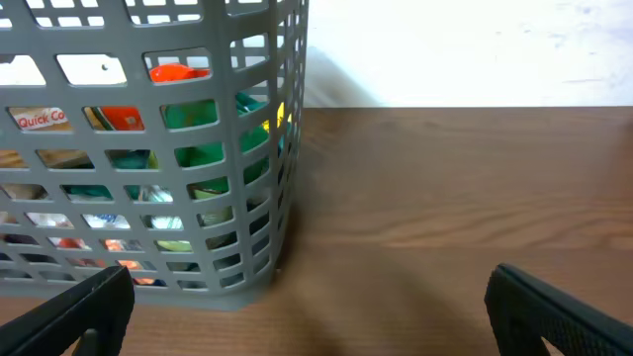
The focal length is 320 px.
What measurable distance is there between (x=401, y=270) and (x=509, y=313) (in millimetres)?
224

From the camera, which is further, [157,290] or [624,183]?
[624,183]

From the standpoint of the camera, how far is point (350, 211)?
14.67 inches

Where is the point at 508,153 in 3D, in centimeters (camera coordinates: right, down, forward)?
(28.3, -3.3, 46.1)

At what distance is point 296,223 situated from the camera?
0.357m

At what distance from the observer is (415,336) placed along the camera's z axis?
0.814 ft

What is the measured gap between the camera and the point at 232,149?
0.540ft

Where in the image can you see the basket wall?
(294, 119)

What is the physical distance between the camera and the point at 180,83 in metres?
0.134

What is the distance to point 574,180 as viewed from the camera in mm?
403

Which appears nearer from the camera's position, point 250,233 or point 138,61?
point 138,61

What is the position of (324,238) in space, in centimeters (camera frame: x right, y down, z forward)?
(1.2, 6.5, 33.7)

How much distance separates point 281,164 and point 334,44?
395 millimetres

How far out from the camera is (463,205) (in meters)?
0.373

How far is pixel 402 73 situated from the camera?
1.893 ft

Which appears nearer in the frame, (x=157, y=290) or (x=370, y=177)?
(x=157, y=290)

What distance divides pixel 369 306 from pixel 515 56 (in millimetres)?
516

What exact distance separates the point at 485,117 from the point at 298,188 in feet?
1.233
